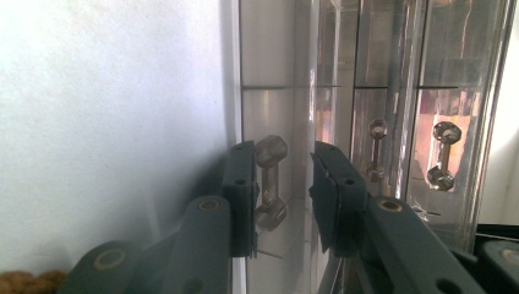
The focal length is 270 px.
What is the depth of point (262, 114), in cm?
9.8
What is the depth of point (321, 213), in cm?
7.9
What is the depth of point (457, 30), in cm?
13.0
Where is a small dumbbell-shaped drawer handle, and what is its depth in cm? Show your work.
Position in the image: (446, 130)
Edge pixels: (439, 190), (449, 121)
Apparent size = √((449 - 439)² + (190 - 121)²) = 70 px
Actual size ≈ 3.8 cm
Distance from the camera = focal length · actual size / apparent size = 270 · 3.8 / 70 = 14.7 cm
